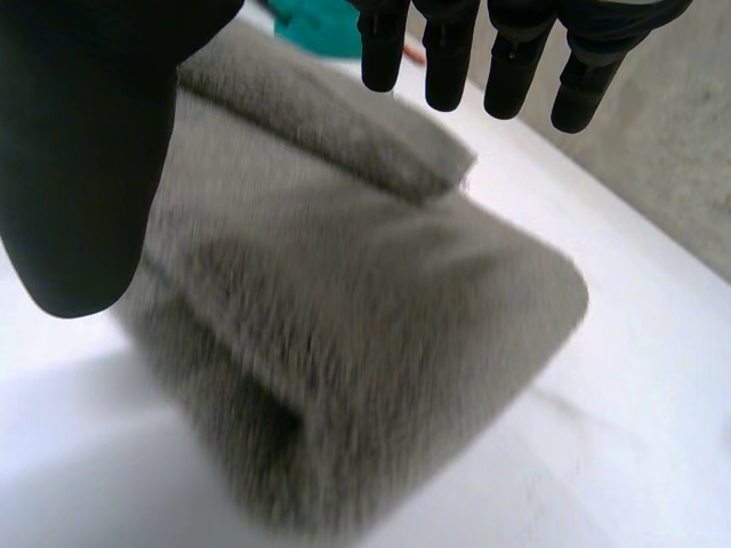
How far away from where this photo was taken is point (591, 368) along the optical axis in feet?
0.82

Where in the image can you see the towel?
(343, 343)

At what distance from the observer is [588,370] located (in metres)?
0.25

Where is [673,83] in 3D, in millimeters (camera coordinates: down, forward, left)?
(-238, 568, -398)

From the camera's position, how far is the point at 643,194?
610mm

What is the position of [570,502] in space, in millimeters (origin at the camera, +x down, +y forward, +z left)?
(91, 174, -81)

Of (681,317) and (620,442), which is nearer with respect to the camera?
(620,442)

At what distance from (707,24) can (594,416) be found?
57.2cm

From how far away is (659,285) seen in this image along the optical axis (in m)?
0.41

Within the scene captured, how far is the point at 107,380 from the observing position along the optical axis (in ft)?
0.49

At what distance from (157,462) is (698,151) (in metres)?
0.68

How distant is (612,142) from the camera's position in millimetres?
625

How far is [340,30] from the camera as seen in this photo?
0.44 meters

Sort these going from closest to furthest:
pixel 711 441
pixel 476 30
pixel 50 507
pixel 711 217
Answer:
pixel 50 507 < pixel 711 441 < pixel 711 217 < pixel 476 30

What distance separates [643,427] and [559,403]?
0.06m

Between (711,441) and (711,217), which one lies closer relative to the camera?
(711,441)

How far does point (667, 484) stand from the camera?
20.8cm

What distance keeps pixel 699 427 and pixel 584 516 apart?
0.14 meters
